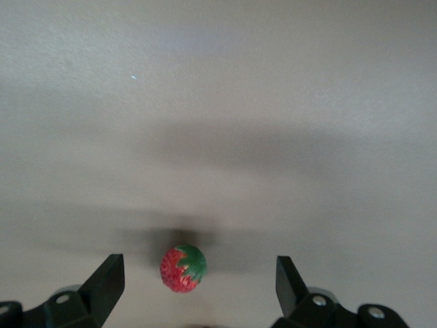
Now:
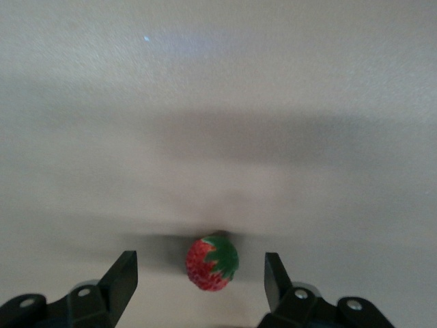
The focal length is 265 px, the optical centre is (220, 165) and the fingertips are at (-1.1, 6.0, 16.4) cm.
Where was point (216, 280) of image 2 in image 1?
[186, 283]
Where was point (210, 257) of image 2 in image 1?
[181, 263]
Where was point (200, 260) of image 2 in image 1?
[173, 265]
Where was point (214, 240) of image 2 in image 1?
[185, 249]
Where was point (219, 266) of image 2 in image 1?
[189, 270]
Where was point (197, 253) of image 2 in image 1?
[171, 259]
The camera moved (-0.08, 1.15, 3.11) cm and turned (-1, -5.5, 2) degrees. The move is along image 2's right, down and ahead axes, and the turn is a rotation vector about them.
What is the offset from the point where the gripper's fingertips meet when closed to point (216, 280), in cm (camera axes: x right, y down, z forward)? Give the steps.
Match in image 1: (186, 283)
Lens distortion: small
Corrected for the turn = (186, 283) rotated by (1, 5.5, -2) degrees = (216, 277)
Disparity in y = 277 - 280 = -3 px, too small to triangulate
Depth by eye ≈ 15.0 cm
Right of the camera = (x - centre x) × depth / focal length = (216 - 220) × 15.0 / 265 = -0.2 cm
Down from the camera = (y - centre y) × depth / focal length = (280 - 165) × 15.0 / 265 = 6.5 cm
From the fingertips = (right, down, depth) - fingertips = (-0.2, 6.5, 15.0) - (-1.1, 6.0, 16.4) = (0.9, 0.5, -1.4) cm
If I closed now, would that point be between the fingertips? yes
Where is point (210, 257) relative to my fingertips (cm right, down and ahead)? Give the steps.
Match in image 1: (181, 263)
Lens distortion: small
Corrected for the turn = (181, 263) rotated by (1, 5.5, -2) degrees = (210, 258)
Disparity in y = 258 - 257 = 1 px, too small to triangulate
Depth by eye ≈ 15.0 cm
Right of the camera = (x - centre x) × depth / focal length = (210 - 220) × 15.0 / 265 = -0.6 cm
Down from the camera = (y - centre y) × depth / focal length = (257 - 165) × 15.0 / 265 = 5.2 cm
From the fingertips = (right, down, depth) - fingertips = (-0.6, 5.2, 15.0) - (-1.1, 6.0, 16.4) = (0.5, -0.8, -1.4) cm
If I closed now, would that point be between the fingertips? yes
